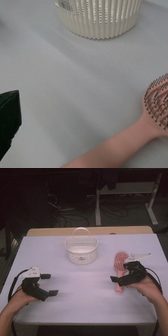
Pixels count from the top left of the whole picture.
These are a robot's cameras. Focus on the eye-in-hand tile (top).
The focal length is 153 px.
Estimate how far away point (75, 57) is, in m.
0.233
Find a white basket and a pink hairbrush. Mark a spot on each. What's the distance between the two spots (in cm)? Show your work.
White basket: at (98, 17), depth ≈ 21.0 cm
Pink hairbrush: at (155, 103), depth ≈ 16.4 cm
Difference across the image ≈ 12.5 cm
Depth difference = 21.0 − 16.4 = 4.6 cm
Total distance = √(difference across the image² + depth difference²) = √(12.5² + 4.6²) = 13.3 cm
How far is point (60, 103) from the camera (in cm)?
19.2
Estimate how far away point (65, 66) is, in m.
0.226
